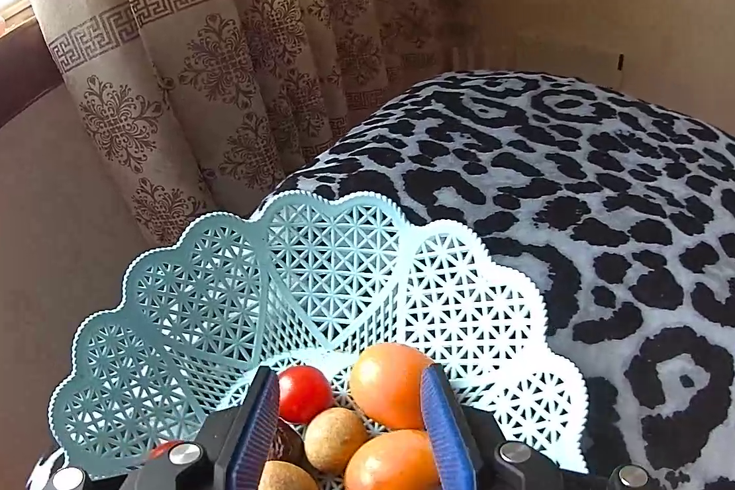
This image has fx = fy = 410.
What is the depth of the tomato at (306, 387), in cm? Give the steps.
Actual span: about 2.5 cm
Edge pixels: (306, 365), (306, 424)
Span in the image = 424 - 365 = 59 px
Depth = focal length * actual span / span in the image = 410 * 2.5 / 59 = 17.4 cm
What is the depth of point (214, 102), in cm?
51.9
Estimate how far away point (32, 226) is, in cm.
44.4
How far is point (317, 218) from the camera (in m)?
0.19
